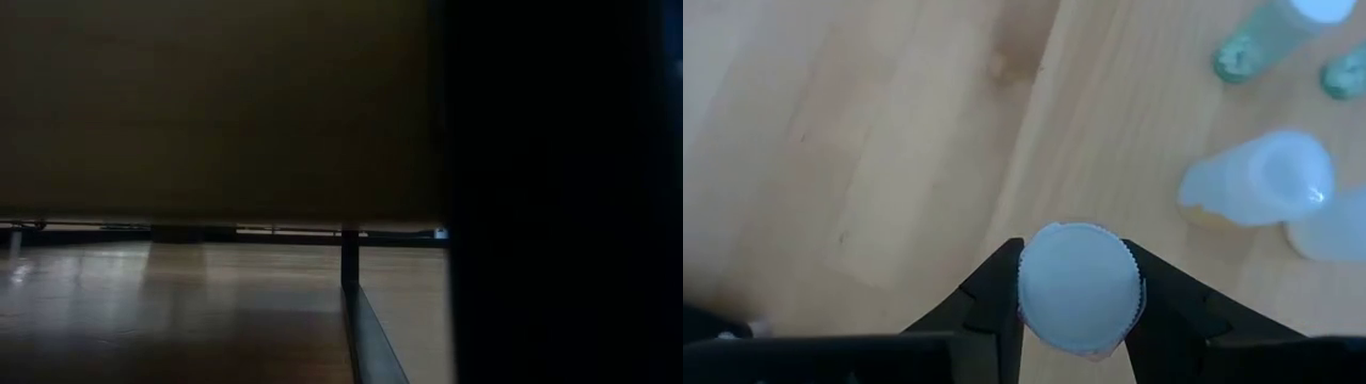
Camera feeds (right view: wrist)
[request] At what distance from the camera does the small white-capped bottle seen at (1079,287) appear? Answer in centimetres.
[reply] Approximately 8.0 cm.
[request] The light-wood shelf seen at (860,126) and point (1060,360): which of them is farther from the lens?
[reply] Looks like the light-wood shelf seen at (860,126).
[request] What depth would a depth sensor at the camera report for point (1221,183)? Answer in centimetres.
[reply] I'd estimate 15.3 cm.
